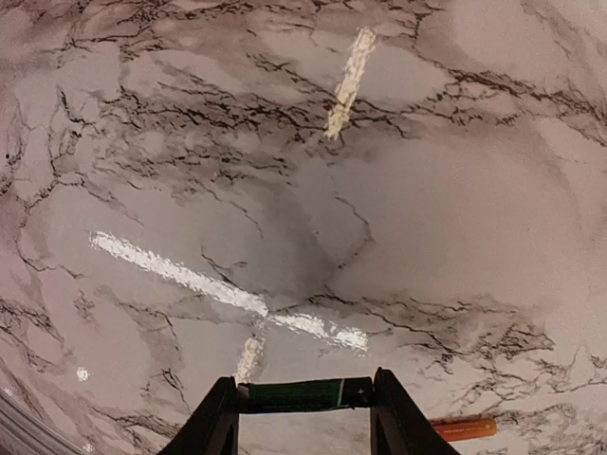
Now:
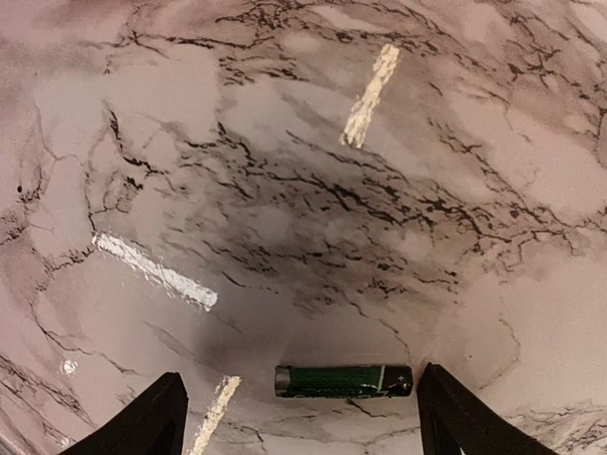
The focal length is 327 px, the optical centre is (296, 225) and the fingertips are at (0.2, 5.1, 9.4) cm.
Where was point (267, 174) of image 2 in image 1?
[148, 111]
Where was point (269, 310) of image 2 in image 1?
[157, 204]
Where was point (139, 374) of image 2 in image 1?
[85, 277]
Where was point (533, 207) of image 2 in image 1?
[346, 100]
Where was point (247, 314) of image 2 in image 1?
[144, 209]
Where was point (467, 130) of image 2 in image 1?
[277, 54]
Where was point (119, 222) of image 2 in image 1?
[69, 161]
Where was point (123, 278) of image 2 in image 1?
[72, 200]
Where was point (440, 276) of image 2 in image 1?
[270, 162]
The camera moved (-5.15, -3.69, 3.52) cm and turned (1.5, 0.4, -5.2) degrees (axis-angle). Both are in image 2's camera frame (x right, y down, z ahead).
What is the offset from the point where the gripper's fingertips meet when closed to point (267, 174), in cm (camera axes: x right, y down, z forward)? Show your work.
Same point in image 1: (148, 111)
Lens distortion: too large to triangulate
Depth: about 9.0 cm
Right of the camera = (x - centre x) * depth / focal length = (267 - 296) * 9.0 / 327 = -0.8 cm
Down from the camera = (y - centre y) * depth / focal length = (174 - 225) * 9.0 / 327 = -1.4 cm
From the fingertips = (right, down, depth) - fingertips = (-0.8, -1.4, 9.0) - (0.2, 5.1, 9.4) = (-1.0, -6.5, -0.4) cm
Is that point where the fingertips would close? no
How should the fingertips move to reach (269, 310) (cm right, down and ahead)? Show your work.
Same point in image 1: (157, 204)
Lens distortion: too large to triangulate
Depth: about 9.6 cm
Right of the camera = (x - centre x) * depth / focal length = (269 - 296) * 9.6 / 327 = -0.8 cm
Down from the camera = (y - centre y) * depth / focal length = (310 - 225) * 9.6 / 327 = 2.5 cm
From the fingertips = (right, down, depth) - fingertips = (-0.8, 2.5, 9.6) - (0.2, 5.1, 9.4) = (-1.0, -2.6, 0.2) cm
Is that point where the fingertips would close? no
